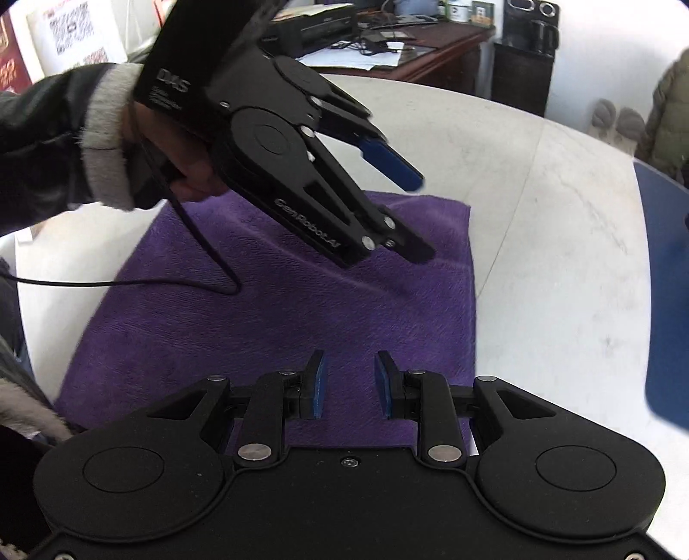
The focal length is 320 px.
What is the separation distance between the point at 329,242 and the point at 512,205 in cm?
21.0

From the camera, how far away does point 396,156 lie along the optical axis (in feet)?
0.721

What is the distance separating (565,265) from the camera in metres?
0.225

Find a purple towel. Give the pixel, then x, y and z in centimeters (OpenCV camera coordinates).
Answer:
[258, 336], at (-6.2, 3.8, 21.3)

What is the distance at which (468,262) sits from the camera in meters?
0.235

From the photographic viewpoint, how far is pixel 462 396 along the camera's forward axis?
0.280 ft

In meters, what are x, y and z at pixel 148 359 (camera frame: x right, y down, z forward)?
(-0.155, 0.061, 0.210)

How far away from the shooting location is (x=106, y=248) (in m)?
0.312

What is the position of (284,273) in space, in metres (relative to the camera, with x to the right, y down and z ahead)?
(-0.049, -0.006, 0.242)

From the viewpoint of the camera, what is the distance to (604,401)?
0.507ft

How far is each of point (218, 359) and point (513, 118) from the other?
18.78 inches

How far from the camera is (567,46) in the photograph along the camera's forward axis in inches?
40.53

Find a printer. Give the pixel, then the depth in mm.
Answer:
[314,26], 701 mm

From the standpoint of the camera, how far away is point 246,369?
198mm

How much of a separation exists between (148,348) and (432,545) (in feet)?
0.821

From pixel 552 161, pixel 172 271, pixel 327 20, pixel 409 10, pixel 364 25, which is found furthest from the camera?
pixel 409 10

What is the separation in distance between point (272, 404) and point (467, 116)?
0.451 m

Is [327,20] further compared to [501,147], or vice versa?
[327,20]
